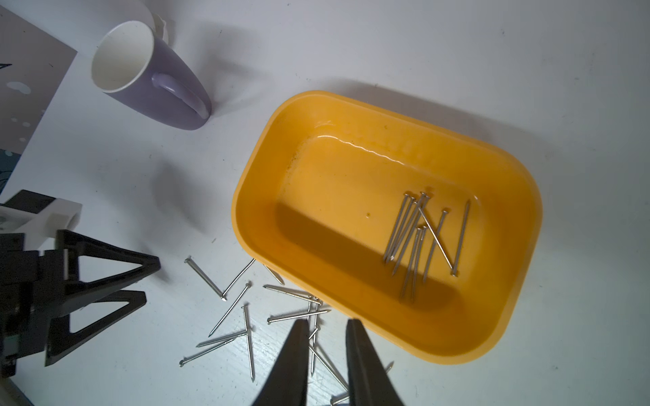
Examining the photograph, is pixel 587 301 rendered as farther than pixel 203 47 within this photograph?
No

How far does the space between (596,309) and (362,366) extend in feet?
0.886

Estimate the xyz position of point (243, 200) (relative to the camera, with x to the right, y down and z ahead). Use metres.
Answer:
(-0.081, 0.000, 0.225)

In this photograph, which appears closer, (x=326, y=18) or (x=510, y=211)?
(x=510, y=211)

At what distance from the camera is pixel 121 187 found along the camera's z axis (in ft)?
1.100

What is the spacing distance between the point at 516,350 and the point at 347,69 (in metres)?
0.335

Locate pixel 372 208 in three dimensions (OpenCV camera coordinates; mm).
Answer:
(52, 8, 254)

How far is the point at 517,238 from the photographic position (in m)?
0.184

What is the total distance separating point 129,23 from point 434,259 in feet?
1.294

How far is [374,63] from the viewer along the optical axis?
11.47 inches

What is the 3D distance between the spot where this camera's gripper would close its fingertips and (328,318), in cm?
16.5

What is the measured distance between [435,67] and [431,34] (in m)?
0.044

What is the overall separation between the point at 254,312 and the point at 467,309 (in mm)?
219

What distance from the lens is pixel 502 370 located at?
0.208m

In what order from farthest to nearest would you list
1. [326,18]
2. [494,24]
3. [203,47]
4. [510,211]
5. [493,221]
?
[203,47]
[326,18]
[494,24]
[493,221]
[510,211]

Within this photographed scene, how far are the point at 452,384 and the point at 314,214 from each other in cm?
20.4

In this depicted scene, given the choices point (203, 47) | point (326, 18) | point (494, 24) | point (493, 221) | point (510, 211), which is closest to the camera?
point (510, 211)

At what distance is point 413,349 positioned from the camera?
168 mm

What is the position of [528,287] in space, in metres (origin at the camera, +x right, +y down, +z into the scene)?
(0.192, 0.077, 0.216)

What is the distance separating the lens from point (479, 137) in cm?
24.9

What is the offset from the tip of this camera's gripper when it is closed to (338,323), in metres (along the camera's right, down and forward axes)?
(0.013, 0.071, 0.147)

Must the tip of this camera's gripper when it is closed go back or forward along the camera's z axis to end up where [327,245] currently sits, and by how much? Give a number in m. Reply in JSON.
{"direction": "forward", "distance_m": 0.161}

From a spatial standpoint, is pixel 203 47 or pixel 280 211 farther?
pixel 203 47

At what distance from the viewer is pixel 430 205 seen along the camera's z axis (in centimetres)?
24.2

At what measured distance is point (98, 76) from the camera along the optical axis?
242 millimetres

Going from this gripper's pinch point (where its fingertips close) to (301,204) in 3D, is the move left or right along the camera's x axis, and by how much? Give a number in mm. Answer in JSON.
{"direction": "left", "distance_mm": 29}

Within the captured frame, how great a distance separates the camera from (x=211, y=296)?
0.904 feet
